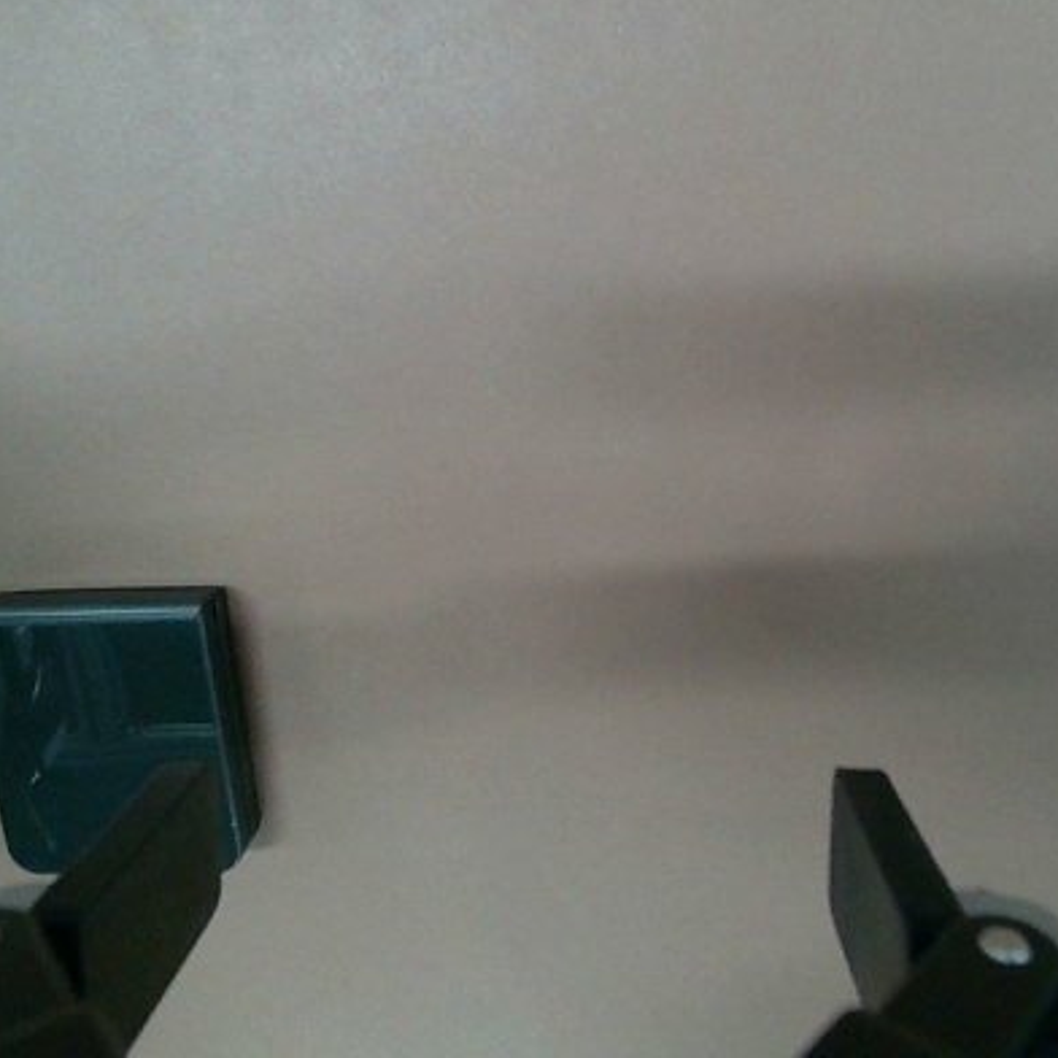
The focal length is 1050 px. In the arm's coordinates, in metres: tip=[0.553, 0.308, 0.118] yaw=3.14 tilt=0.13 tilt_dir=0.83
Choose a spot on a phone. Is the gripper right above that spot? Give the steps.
Phone: at (103, 719)
Where the gripper would land: (597, 540)
Error right in the image ≈ -0.137 m
Error up in the image ≈ -0.049 m
Image right, in the arm's axes = (cos(yaw), sin(yaw)) = (cos(3.14), sin(3.14)) = (-1.000, 0.002)
Image up, in the arm's axes = (-sin(yaw), cos(yaw)) = (-0.002, -1.000)
Move = error right · image right + error up · image up = -0.137 · (-1.000, 0.002) + (-0.049) · (-0.002, -1.000) = (0.137, 0.049) m
Goal = tip + move = (0.553, 0.308) + (0.137, 0.049) = (0.690, 0.357) m
Distance to move = √(0.137² + 0.049²) = 0.145 m
Lined up (within 0.02 m)? 0.145 ≥ 0.02, so no
